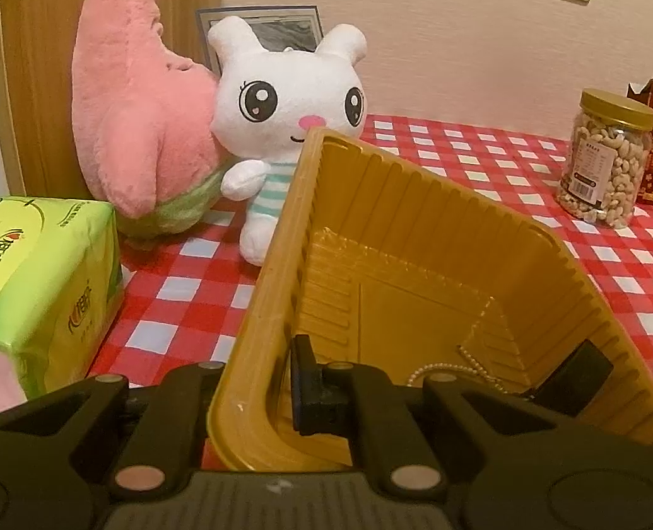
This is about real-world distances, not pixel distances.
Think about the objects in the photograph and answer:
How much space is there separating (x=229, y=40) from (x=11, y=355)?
0.894 ft

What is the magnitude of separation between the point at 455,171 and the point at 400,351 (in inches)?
14.94

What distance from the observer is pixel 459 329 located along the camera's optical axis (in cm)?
28.8

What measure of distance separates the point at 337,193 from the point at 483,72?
526mm

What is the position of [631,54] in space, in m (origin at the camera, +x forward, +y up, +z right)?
(0.642, 0.352, 0.553)

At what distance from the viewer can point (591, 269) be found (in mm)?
400

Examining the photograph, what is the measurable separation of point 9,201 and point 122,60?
13.9 centimetres

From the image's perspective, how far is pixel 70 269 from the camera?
0.219 metres

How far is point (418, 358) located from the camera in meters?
0.250

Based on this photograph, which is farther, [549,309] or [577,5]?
[577,5]

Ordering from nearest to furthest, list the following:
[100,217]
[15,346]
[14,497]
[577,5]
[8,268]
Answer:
1. [14,497]
2. [15,346]
3. [8,268]
4. [100,217]
5. [577,5]

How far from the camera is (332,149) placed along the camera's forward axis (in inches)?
12.31

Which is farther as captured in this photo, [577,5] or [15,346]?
[577,5]

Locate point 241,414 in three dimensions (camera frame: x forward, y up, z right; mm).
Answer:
(96, -32, -18)

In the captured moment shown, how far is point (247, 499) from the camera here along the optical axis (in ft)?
0.192

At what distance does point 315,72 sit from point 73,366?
25.8 centimetres

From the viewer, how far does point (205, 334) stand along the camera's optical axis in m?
0.297

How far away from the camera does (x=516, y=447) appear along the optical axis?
2.73 inches

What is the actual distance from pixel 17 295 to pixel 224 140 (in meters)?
0.199

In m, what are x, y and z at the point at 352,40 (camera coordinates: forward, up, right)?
(0.357, 0.184, 0.024)

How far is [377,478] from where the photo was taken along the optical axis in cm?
6.5

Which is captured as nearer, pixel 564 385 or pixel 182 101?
pixel 564 385

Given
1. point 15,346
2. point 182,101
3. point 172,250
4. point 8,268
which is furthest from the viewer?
point 172,250
